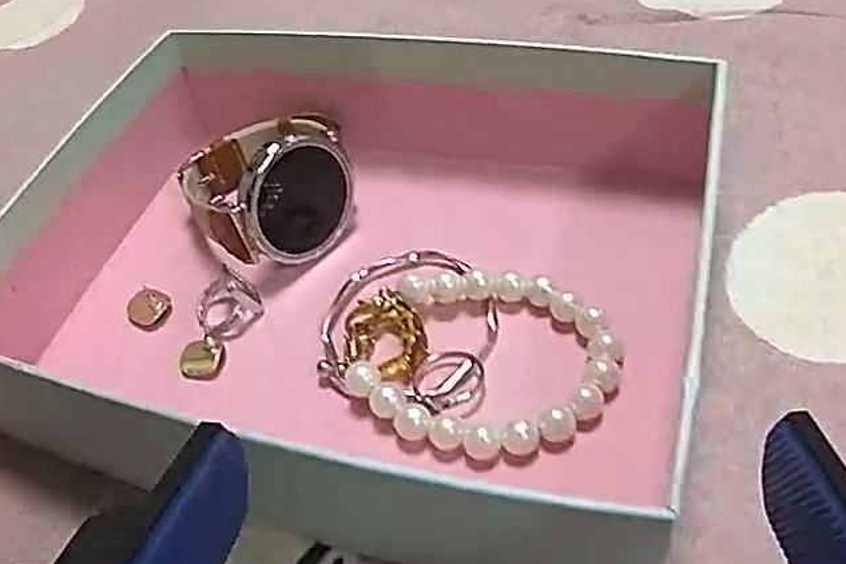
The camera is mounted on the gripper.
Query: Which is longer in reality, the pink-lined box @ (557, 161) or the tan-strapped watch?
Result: pink-lined box
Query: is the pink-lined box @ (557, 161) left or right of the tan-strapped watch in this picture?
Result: right
